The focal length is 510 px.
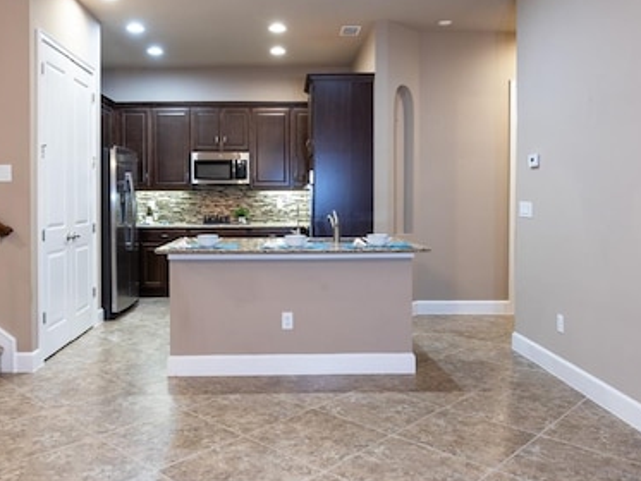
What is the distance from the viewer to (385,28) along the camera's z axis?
16.7 feet

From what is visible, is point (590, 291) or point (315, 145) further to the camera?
point (315, 145)

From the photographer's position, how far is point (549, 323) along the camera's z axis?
386 centimetres

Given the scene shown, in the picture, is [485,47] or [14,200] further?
[485,47]

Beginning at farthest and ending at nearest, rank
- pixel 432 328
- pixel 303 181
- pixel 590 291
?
pixel 303 181 → pixel 432 328 → pixel 590 291

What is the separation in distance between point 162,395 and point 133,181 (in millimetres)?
3239

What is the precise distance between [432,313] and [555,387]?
207 cm

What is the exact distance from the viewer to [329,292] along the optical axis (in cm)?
368

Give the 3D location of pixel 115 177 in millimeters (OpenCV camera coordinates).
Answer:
(-2133, -656, 5127)

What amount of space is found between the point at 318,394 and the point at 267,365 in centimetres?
51

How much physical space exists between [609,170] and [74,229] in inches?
159

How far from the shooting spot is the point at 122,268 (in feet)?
17.7

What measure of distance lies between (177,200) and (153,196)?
32 centimetres

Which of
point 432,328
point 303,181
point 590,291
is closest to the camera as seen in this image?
point 590,291

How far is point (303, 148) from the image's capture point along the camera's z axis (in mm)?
6599

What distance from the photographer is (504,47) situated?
548cm

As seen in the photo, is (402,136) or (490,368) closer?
(490,368)

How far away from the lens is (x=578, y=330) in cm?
350

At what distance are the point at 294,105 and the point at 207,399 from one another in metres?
4.34

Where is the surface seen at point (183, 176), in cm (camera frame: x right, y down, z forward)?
(-178, -84, 642)

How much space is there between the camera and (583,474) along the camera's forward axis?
2472 millimetres

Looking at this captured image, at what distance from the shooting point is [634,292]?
9.74 ft

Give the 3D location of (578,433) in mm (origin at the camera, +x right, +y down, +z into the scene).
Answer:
(1344, 1008, 2895)
